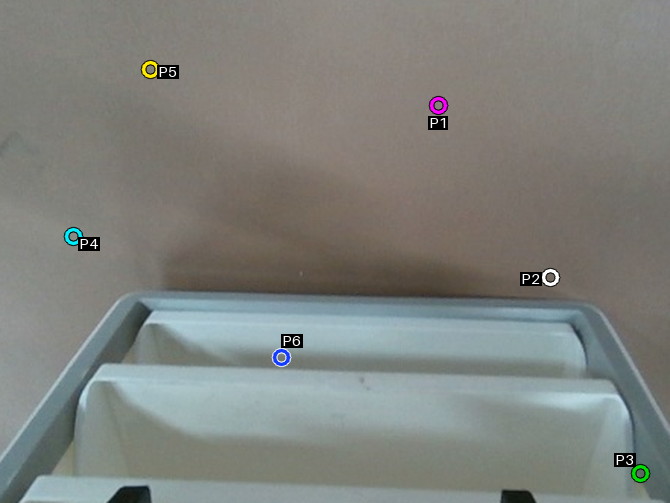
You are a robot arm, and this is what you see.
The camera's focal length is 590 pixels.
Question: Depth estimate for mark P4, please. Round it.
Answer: Close to 36 centimeters.

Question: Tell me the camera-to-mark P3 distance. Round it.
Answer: Mark P3 sits about 25 centimeters away.

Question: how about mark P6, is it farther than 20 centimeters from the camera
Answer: Yes

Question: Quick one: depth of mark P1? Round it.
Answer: That's 30 centimeters.

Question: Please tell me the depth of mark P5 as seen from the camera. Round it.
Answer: It's about 31 centimeters away.

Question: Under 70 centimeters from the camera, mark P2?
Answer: Yes

